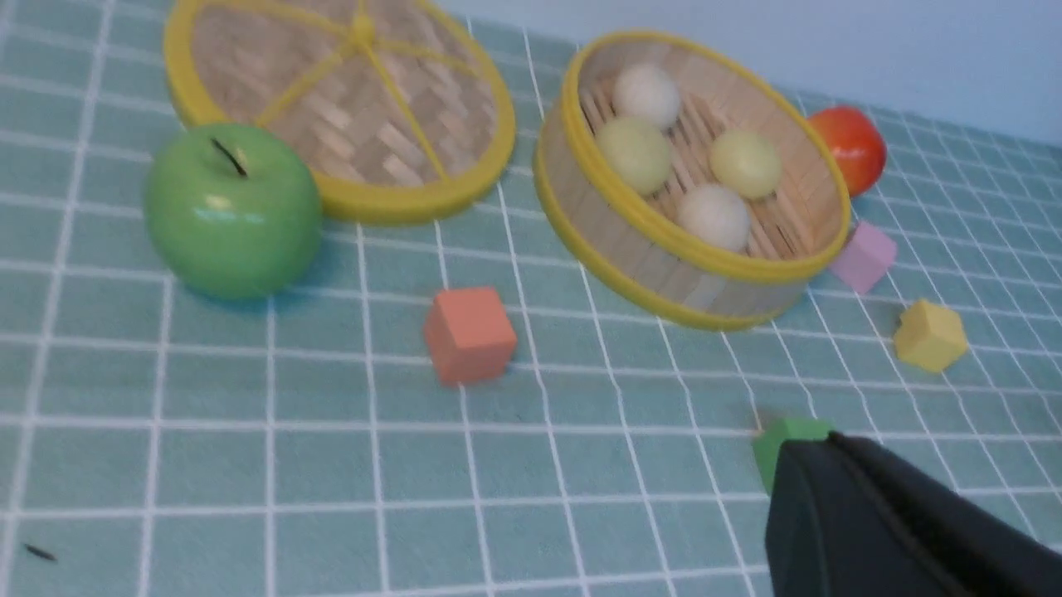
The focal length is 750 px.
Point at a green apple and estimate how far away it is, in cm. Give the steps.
Location: (234, 216)
Endpoints: (233, 123), (233, 298)
Apparent size = 298 - 123 = 175 px
Physical size ≈ 8.3 cm
Depth = focal length · physical size / apparent size = 750 · 8.3 / 175 = 35.6 cm
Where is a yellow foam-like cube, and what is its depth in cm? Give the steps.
Location: (931, 337)
Endpoints: (921, 367), (943, 306)
Apparent size = √((943 - 921)² + (367 - 306)²) = 65 px
Physical size ≈ 5.2 cm
Depth = focal length · physical size / apparent size = 750 · 5.2 / 65 = 60.0 cm
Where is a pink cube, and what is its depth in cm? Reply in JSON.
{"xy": [864, 259], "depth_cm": 61.6}
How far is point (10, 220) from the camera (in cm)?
35.3
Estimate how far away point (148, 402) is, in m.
0.332
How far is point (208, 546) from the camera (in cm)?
30.9
